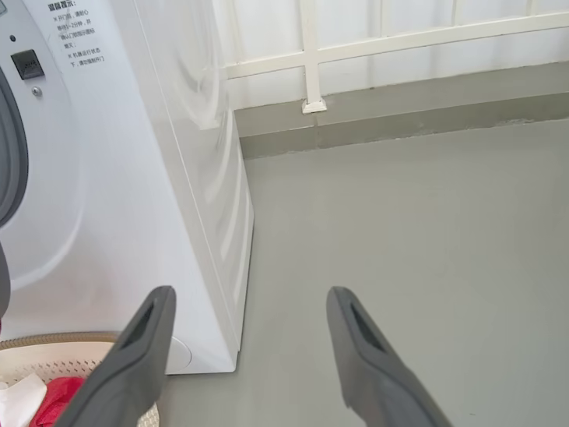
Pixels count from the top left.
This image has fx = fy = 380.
**Question:** Could you figure out which of point 142,114 and the basket at pixel 45,340 is farther away?
**Answer:** The basket at pixel 45,340.

**Question:** Could you figure out which of point 89,58 and point 127,301 is farther away?
**Answer:** Point 127,301.

**Question:** Could you figure out which of point 311,307 and the white washing machine at pixel 145,149 is farther away?
**Answer:** Point 311,307.

**Question:** Could you figure out which of point 468,90 and point 164,150 is farther away?
**Answer:** Point 468,90.

**Question:** Could you check if point 511,84 is closer to the camera than 2000 millimetres? (Y/N)
**Answer:** Y.

**Question:** What is the true 3D distance from point 511,84 to the white washing machine at pixel 145,149? A rough figure will do. Spell it out.
**Answer:** One thousand three hundred sixty-eight millimetres.

**Question:** Length of the straight line joining point 89,58 and the basket at pixel 45,340? A rough figure will do. Spell it out.
**Answer:** Four hundred forty millimetres.

